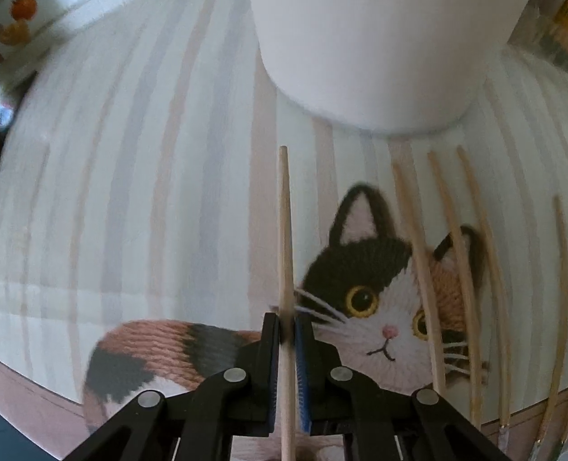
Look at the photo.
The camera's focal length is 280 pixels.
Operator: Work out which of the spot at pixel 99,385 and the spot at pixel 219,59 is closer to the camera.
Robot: The spot at pixel 99,385
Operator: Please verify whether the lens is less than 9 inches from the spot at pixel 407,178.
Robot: Yes
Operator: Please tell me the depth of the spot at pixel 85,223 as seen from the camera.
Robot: 6.5 inches
